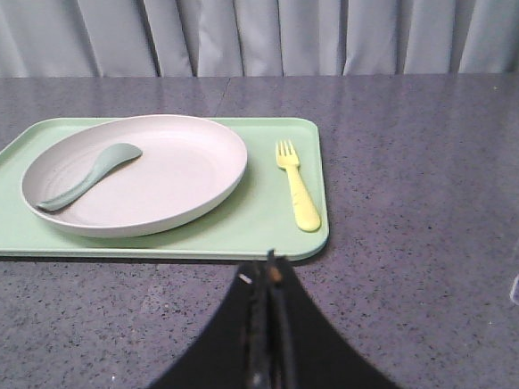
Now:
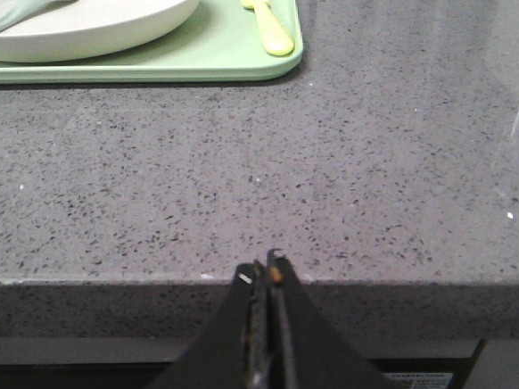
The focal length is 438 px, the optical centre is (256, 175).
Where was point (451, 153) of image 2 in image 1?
[448, 358]
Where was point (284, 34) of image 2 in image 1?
[313, 207]
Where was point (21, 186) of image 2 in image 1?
[113, 378]
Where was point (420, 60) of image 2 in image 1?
[427, 240]
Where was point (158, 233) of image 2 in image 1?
out of view
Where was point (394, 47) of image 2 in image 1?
[405, 222]
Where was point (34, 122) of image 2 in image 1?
[116, 303]
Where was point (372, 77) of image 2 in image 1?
[385, 260]
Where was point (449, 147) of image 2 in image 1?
[446, 351]
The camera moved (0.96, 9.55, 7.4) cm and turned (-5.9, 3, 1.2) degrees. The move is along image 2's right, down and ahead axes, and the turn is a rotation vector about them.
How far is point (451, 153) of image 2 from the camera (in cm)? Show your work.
Match in image 1: (448, 358)
Lens distortion: small
With the camera's turn undone = (448, 358) rotated by (5.9, -3, -1.2) degrees = (418, 300)
Disparity in y = 300 - 153 = 147 px
Pixels from centre = 300 - 175 = 125 px
Depth = (focal length · move down - pixels from centre · move ahead) / disparity = (438 · 9.55 - 125 · 7.4) / 147 = (4182.9 - 925) / 147 = 3257.9 / 147 = 22.2 cm
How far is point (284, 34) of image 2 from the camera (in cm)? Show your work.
Match in image 1: (313, 207)
Lens distortion: small
With the camera's turn undone = (313, 207) rotated by (5.9, -3, -1.2) degrees = (290, 161)
Disparity in y = 161 - 34 = 127 px
Pixels from centre = 161 - 175 = -14 px
Depth = (focal length · move down - pixels from centre · move ahead) / disparity = (438 · 9.55 - (-14) · 7.4) / 127 = (4182.9 - (-103.6)) / 127 = 4286.5 / 127 = 33.8 cm
